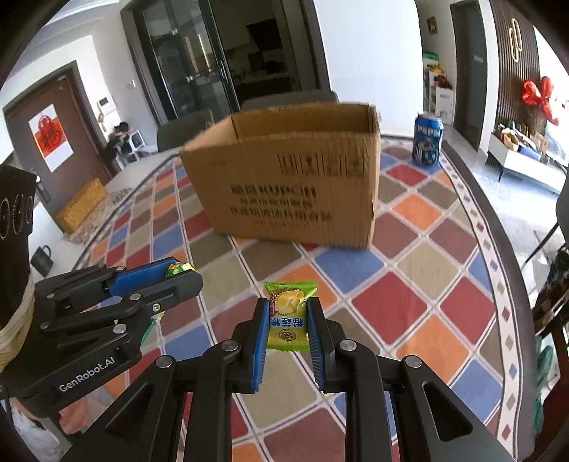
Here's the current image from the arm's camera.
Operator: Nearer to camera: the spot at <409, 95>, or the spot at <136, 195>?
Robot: the spot at <136, 195>
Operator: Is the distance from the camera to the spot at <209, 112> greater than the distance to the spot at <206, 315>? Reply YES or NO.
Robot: YES
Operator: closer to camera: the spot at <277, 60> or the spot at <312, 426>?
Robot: the spot at <312, 426>
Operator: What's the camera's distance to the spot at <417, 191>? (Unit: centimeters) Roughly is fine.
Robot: 33 centimeters
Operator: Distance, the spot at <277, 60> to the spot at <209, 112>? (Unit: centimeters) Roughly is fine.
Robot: 285 centimeters
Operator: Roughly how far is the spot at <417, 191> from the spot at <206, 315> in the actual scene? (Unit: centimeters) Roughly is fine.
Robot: 38 centimeters
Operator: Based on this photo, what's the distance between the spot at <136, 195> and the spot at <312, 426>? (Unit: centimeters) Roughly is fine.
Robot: 73 centimeters
